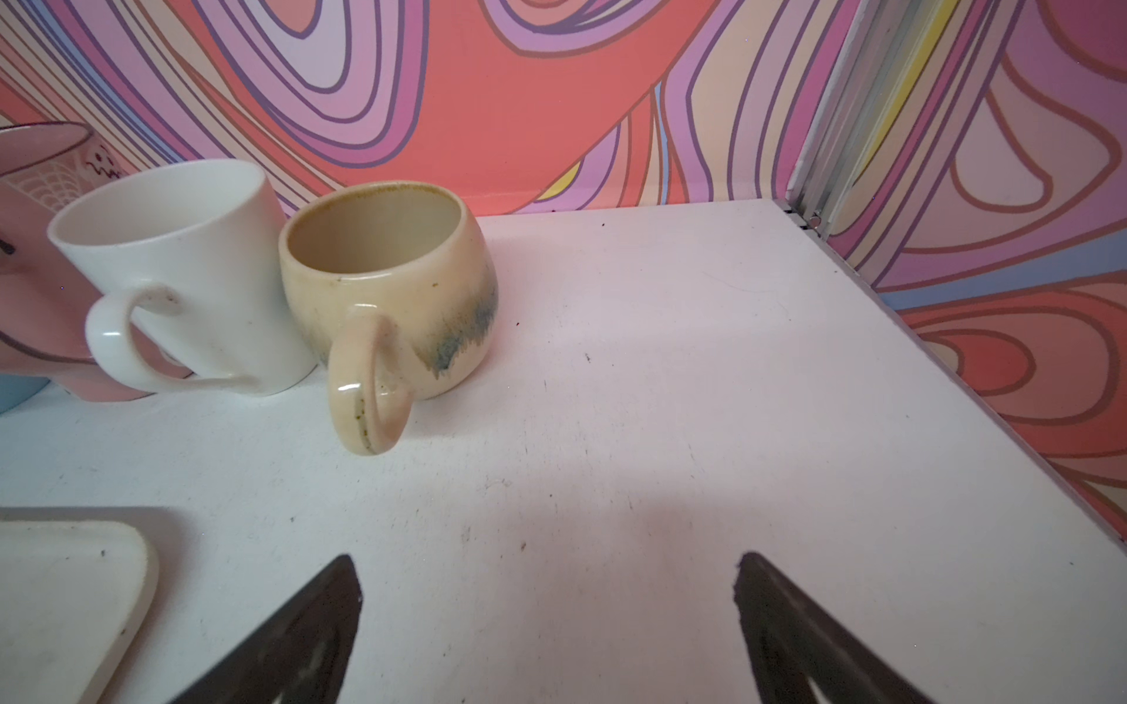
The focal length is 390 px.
Question: As a diptych made by cutting this image in two, which panel shows the white mug at column 170, row 238, left or right?
Answer: left

Question: If the white mug at column 170, row 238 and the cream mug at column 389, row 277 swapped places, would the white mug at column 170, row 238 end up farther right in the picture?
Answer: yes

Question: If this photo were flipped top-to-bottom, on which side of centre would the cream mug at column 389, row 277 be: right or left?
Answer: left

